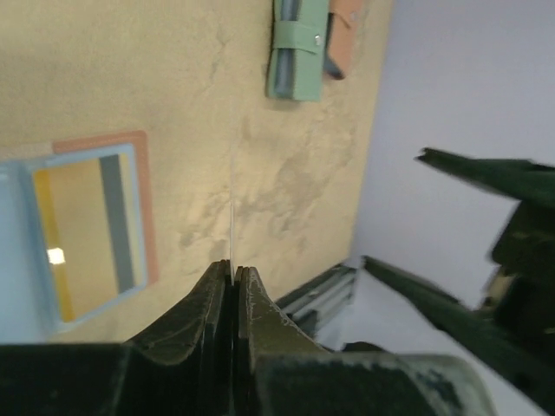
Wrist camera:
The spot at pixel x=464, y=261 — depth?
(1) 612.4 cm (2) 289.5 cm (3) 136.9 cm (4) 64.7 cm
4
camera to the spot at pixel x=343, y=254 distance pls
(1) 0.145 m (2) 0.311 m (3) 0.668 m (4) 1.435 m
3
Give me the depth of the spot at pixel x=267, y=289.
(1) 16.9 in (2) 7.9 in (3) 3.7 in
1
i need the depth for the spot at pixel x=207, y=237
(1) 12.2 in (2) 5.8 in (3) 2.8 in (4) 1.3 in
1
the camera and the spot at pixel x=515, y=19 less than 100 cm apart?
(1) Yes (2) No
1
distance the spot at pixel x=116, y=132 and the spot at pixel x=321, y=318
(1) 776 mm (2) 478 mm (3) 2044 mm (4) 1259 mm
2
